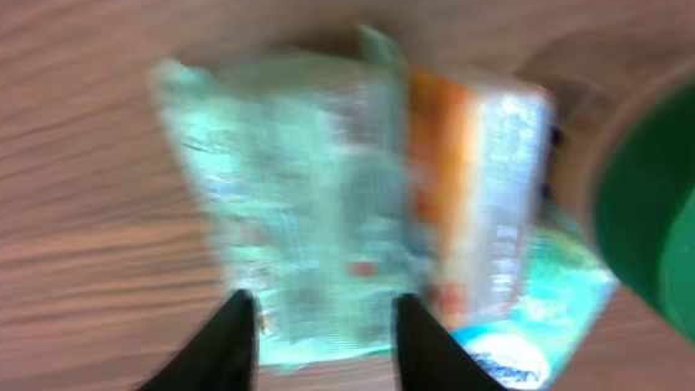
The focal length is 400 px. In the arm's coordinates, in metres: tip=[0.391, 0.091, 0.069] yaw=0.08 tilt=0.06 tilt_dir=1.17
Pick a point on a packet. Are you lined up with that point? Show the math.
Packet: pixel (285, 123)
Where the gripper would land: (332, 234)
Offset right in the image ≈ -0.013 m
Offset up in the image ≈ 0.036 m
Image right, in the arm's axes = (cos(yaw), sin(yaw)) = (cos(0.08), sin(0.08)) = (0.997, 0.080)
Image up, in the arm's axes = (-sin(yaw), cos(yaw)) = (-0.080, 0.997)
Move = offset right × image right + offset up × image up = -0.013 × (0.997, 0.080) + 0.036 × (-0.080, 0.997) = (-0.016, 0.035) m
Goal = tip + move = (0.391, 0.091) + (-0.016, 0.035) = (0.375, 0.126) m
Length of the move = √((-0.016)² + 0.035²) = 0.038 m
Lined up (within 0.02 m)? 0.038 ≥ 0.02, so no
